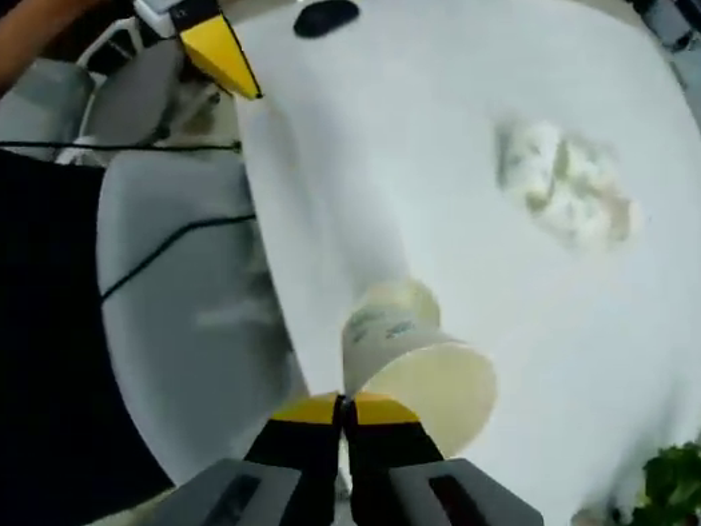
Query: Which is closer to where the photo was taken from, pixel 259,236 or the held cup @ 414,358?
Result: the held cup @ 414,358
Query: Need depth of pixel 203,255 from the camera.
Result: 26.6 cm
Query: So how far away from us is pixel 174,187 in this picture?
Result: 23.7 cm
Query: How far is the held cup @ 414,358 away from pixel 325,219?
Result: 23.2 cm
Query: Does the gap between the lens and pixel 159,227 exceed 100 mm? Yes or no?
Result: yes
